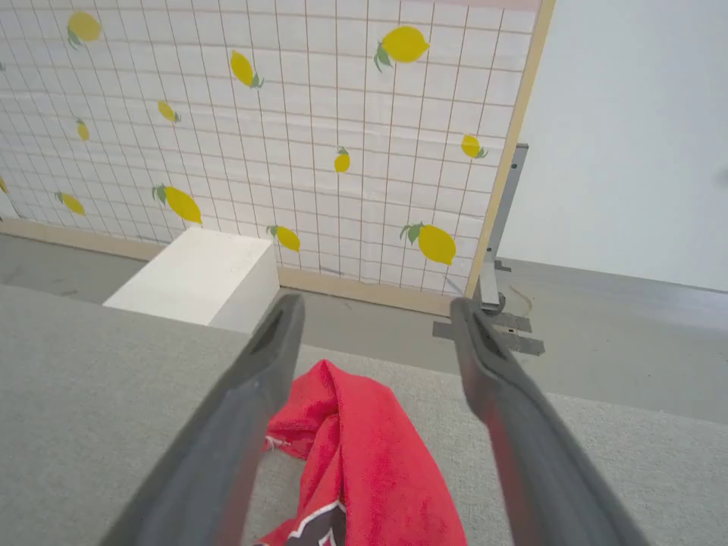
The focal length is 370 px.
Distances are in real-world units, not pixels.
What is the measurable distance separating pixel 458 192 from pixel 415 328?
12.57 inches

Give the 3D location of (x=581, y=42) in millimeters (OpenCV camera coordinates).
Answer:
(399, -423, 667)

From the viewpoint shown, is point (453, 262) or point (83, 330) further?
point (453, 262)

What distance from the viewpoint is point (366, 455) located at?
239 millimetres

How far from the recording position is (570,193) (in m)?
0.836

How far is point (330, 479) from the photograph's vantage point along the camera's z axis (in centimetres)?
22.3

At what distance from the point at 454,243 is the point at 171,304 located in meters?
0.561

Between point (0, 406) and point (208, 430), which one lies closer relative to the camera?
point (208, 430)

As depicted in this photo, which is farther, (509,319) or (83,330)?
(509,319)

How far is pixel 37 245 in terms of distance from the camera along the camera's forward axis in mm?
1056

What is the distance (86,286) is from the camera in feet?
3.059

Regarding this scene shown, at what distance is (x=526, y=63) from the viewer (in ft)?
1.807

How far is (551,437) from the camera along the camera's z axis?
65mm

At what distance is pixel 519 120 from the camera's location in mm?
600

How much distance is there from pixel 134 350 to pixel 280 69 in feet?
1.686

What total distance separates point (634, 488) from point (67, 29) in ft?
3.415

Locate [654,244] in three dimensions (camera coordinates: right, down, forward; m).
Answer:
(0.684, -0.067, 0.865)

